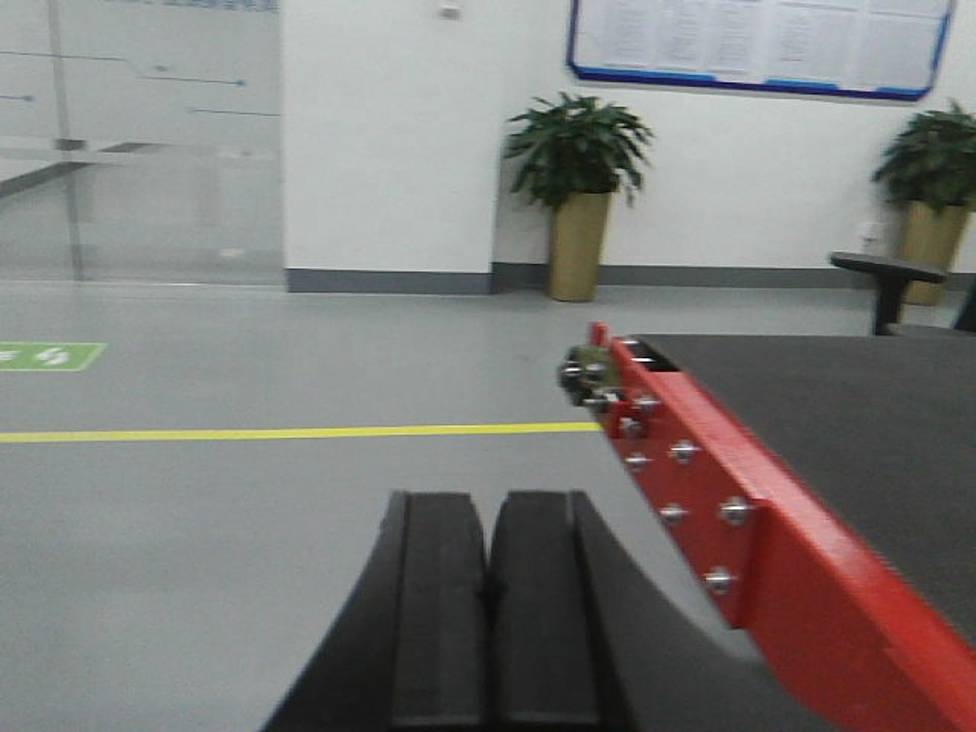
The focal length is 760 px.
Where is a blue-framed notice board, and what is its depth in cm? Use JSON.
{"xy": [755, 43], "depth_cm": 354.6}
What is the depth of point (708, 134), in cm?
364.1
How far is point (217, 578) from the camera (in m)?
1.516
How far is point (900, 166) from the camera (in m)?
3.748
